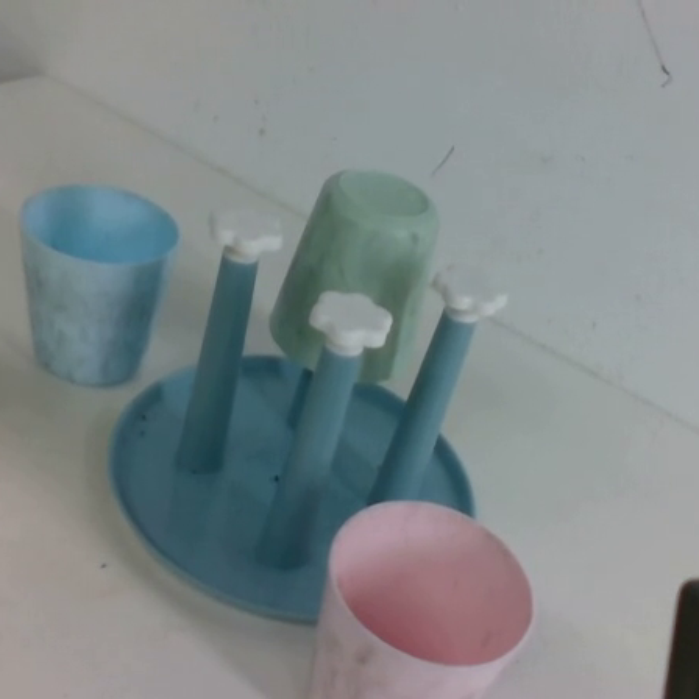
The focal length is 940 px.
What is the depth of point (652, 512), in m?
0.549
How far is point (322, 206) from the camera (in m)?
0.442
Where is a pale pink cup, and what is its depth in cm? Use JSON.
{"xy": [426, 607], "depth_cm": 39.3}
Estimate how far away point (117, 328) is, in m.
0.486
